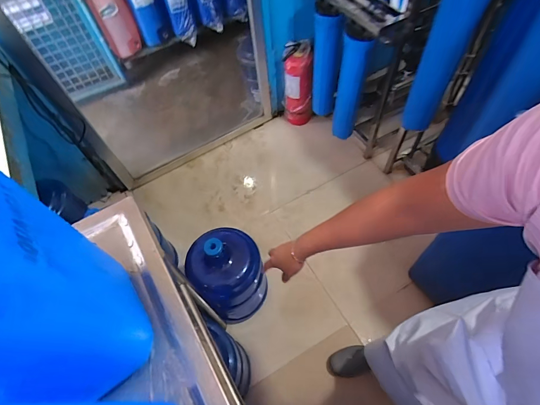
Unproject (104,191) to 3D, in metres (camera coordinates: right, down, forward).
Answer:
(-0.839, -0.055, 1.576)

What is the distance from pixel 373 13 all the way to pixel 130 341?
1227mm

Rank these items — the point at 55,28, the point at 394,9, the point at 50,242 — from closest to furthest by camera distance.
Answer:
the point at 50,242 < the point at 394,9 < the point at 55,28

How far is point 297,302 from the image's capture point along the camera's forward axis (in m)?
1.282

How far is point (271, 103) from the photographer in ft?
5.852

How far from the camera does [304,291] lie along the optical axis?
1290 mm

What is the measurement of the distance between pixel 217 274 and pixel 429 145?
127.5 cm

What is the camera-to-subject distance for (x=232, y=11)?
2.115 metres

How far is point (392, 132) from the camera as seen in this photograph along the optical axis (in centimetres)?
168.2

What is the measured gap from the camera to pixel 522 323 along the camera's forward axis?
0.999ft

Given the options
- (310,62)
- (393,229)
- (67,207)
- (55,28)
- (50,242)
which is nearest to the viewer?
(50,242)

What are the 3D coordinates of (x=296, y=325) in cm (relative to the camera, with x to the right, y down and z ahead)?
(10.7, 49.3, 125.6)

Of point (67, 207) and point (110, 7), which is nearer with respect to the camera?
point (67, 207)

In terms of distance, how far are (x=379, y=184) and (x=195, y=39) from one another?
5.127ft

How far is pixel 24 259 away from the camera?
8.23 inches

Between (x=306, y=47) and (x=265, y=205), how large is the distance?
774mm

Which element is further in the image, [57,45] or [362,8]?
[57,45]

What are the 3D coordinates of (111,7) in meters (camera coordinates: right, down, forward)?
(-0.898, -1.107, 1.767)

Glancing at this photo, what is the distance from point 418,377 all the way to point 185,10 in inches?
87.22

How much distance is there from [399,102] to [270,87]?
2.288 ft

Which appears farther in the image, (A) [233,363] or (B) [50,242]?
(A) [233,363]

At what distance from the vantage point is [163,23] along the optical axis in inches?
77.17

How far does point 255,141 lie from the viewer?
179.8 cm
